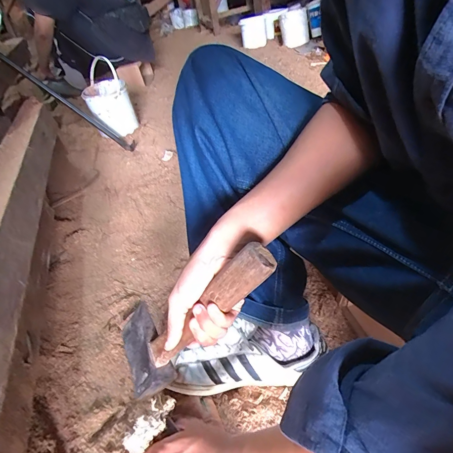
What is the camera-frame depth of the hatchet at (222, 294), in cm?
35.0
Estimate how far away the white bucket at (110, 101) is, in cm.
109.2
